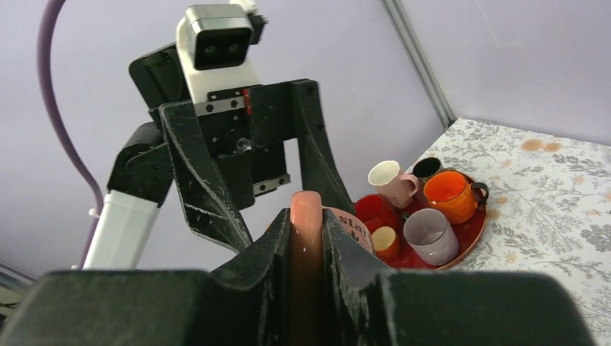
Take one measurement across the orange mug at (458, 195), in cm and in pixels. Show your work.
True size ≈ 10.6 cm
Opposite edges: (435, 175), (475, 209)
Apparent size = √((475 - 435)² + (209 - 175)²) = 52 px
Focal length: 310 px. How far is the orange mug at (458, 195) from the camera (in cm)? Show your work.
Distance = focal length × true size / apparent size = 310 × 10.6 / 52 = 63.2 cm
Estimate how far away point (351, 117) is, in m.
0.83
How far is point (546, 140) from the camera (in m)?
0.69
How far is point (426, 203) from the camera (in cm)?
75.8
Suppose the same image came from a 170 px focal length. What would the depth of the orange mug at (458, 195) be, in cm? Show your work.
Distance = focal length × true size / apparent size = 170 × 10.6 / 52 = 34.7 cm
